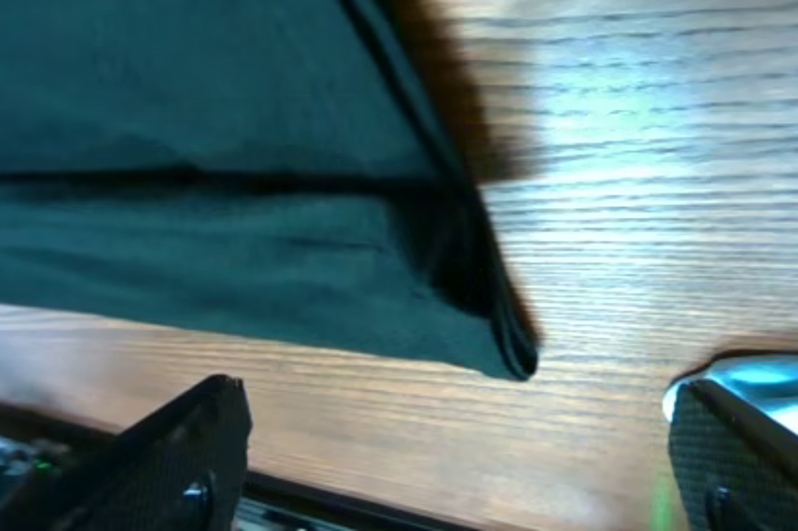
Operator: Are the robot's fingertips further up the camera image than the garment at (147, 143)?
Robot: No
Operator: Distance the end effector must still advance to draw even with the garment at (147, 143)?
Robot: 5.2 inches
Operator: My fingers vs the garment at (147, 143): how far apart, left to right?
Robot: Left: 4.3 inches
